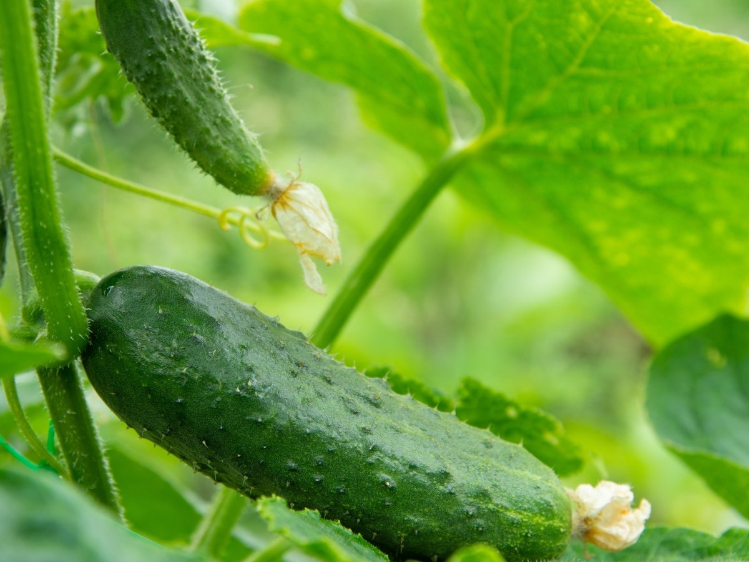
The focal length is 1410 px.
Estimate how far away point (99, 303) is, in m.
0.301
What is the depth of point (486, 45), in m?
0.395
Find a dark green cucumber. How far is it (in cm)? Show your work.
Position in the image: (309, 426)
Edge pixels: (90, 318), (565, 546)
Size in pixels = sqrt((565 - 90)^2 + (546 - 318)^2) = 527 px
True size ≈ 11.0 cm
Depth = focal length * true size / size in pixels = 1410 * 11.0 / 527 = 29.4 cm
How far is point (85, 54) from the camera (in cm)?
38.1
